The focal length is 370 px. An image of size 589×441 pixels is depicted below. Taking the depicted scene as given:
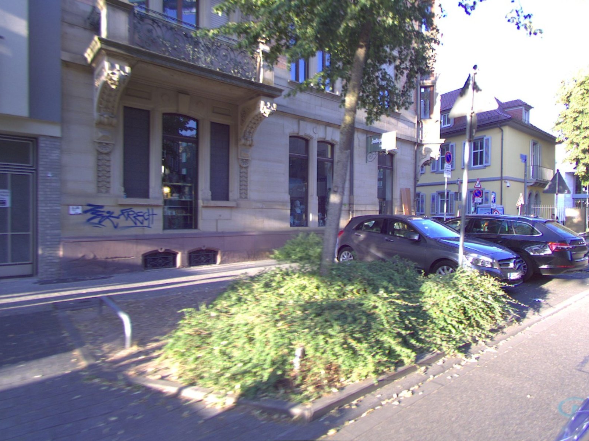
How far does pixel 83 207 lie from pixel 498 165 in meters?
26.2

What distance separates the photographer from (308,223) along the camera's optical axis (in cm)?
1227

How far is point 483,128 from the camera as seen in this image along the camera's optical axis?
26.6 meters

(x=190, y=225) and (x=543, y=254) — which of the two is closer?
(x=543, y=254)

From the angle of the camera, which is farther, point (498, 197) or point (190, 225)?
point (498, 197)

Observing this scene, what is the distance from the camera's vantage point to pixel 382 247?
810 centimetres

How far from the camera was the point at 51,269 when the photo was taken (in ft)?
25.2

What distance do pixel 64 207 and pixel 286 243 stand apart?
5534 millimetres

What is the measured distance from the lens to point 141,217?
8.81 metres

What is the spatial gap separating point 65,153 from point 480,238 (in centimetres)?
874

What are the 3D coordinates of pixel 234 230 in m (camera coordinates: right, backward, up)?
(-1.69, -10.39, -0.27)

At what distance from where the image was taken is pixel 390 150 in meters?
14.7

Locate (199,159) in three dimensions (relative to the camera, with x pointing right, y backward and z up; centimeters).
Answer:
(-250, -973, 156)

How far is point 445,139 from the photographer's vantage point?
29.7m

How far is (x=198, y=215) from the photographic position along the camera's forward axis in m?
9.81

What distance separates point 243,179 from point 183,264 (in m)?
2.85

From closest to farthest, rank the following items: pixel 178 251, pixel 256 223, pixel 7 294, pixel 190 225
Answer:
pixel 7 294
pixel 178 251
pixel 190 225
pixel 256 223

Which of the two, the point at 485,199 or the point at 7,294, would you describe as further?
the point at 485,199

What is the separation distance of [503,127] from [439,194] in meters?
7.00

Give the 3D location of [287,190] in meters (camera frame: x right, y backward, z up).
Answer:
(-0.22, -11.49, 0.92)

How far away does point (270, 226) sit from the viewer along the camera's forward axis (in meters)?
11.1

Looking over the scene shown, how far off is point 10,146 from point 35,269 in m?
2.48

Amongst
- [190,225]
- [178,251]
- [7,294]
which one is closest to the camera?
[7,294]
